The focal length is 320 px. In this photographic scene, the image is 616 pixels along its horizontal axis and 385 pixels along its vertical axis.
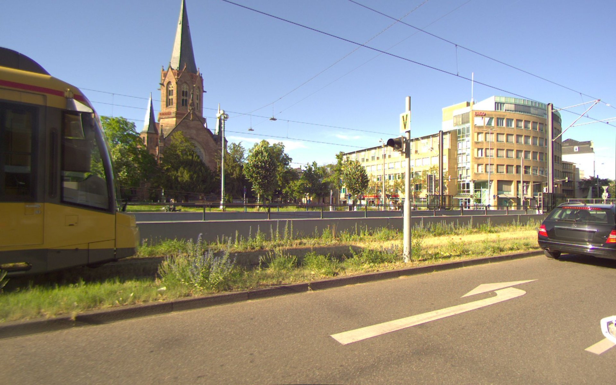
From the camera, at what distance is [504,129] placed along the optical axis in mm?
74295

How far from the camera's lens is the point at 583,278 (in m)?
6.16

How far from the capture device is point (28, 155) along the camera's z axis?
19.6 ft

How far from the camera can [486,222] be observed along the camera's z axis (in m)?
14.6

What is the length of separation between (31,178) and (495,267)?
9.30 meters

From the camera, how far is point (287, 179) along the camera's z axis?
74.8 meters

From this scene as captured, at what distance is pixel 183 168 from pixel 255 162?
3331 cm

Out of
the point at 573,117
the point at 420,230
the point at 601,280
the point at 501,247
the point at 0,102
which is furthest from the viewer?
the point at 573,117

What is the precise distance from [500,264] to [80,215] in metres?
8.27

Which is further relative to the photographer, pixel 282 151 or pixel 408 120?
pixel 282 151

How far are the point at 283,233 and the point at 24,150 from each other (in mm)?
5939

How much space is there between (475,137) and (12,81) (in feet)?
270

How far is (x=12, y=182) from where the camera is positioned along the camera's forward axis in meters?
4.72

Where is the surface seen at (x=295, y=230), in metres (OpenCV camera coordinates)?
(-0.48, 1.12, 10.38)

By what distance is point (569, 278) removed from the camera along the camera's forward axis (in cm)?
606

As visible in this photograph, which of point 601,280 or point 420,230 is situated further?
point 420,230

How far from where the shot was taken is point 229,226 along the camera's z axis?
364 inches

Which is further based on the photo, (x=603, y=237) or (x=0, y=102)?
(x=603, y=237)

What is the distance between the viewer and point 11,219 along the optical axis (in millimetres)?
4265

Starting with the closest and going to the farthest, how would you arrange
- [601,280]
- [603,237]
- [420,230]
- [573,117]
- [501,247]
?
1. [601,280]
2. [603,237]
3. [501,247]
4. [420,230]
5. [573,117]

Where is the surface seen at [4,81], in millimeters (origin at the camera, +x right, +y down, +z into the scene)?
(-4136, -1468, 4279)

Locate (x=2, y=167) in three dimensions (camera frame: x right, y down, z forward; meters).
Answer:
(-4.15, -0.35, 4.25)

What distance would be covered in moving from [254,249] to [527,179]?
287 ft
